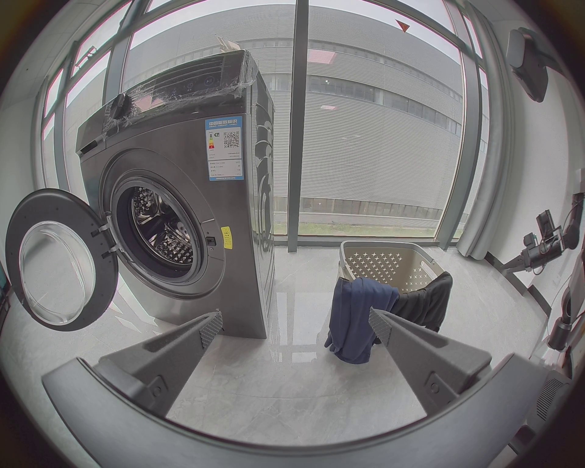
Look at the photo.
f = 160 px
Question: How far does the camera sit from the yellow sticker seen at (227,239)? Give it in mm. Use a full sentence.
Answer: In camera coordinates, the yellow sticker seen at (227,239) has a depth of 323 millimetres.

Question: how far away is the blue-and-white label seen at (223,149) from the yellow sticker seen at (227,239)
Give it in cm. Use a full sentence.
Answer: The actual distance between the yellow sticker seen at (227,239) and the blue-and-white label seen at (223,149) is close to 18 centimetres.

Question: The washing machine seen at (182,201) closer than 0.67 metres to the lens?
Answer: Yep

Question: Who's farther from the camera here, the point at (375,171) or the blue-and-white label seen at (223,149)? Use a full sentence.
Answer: From the camera's viewpoint, the farther of the point at (375,171) and the blue-and-white label seen at (223,149) is the point at (375,171).

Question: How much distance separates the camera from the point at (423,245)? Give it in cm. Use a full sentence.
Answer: From the viewpoint of this photo, the point at (423,245) is 124 centimetres away.

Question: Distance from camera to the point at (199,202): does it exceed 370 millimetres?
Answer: Nope

